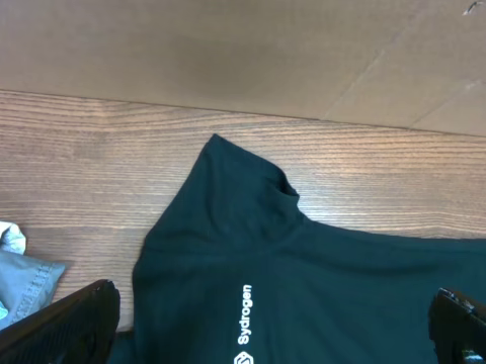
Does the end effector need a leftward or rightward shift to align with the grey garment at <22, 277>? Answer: left
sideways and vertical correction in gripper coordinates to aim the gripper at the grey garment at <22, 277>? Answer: left: 23.7 cm, then down: 14.1 cm
